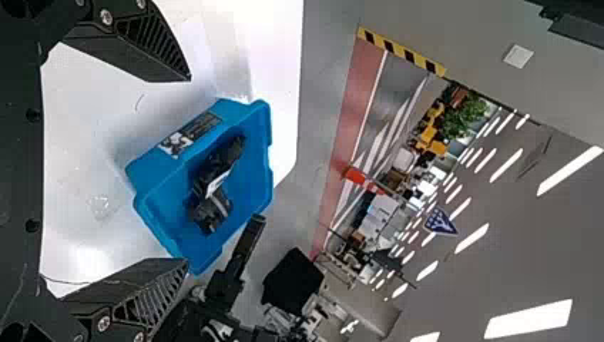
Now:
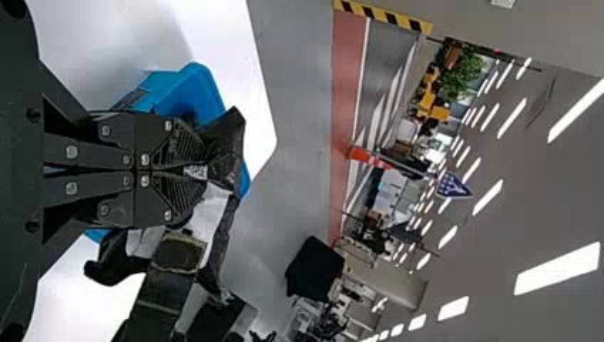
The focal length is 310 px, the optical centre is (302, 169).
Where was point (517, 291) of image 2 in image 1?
[487, 335]
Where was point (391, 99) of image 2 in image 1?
[393, 128]
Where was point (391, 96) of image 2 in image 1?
[393, 126]
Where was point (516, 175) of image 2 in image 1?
[503, 222]
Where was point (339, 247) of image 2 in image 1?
[320, 262]
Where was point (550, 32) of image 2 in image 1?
[553, 96]
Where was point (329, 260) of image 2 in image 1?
[309, 274]
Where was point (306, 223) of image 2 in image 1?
[293, 234]
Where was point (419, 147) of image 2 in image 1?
[413, 177]
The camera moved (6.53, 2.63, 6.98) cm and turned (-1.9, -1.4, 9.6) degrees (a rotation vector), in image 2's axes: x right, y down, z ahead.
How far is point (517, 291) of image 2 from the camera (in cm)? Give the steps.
Same point in image 1: (487, 335)
Lens distortion: small
With the camera's turn undone = (487, 335) rotated by (1.9, 1.4, -9.6) degrees = (519, 291)
Parallax in x = 519 - 517 = 2 px, too small to triangulate
Depth by eye ~ 331.2 cm
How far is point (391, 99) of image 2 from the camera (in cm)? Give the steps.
Same point in image 1: (393, 128)
Lens distortion: small
With the camera's turn undone = (393, 128) rotated by (1.9, 1.4, -9.6) degrees = (393, 102)
Parallax in y = 102 - 99 = 3 px, too small to triangulate
Depth by eye ~ 628.3 cm
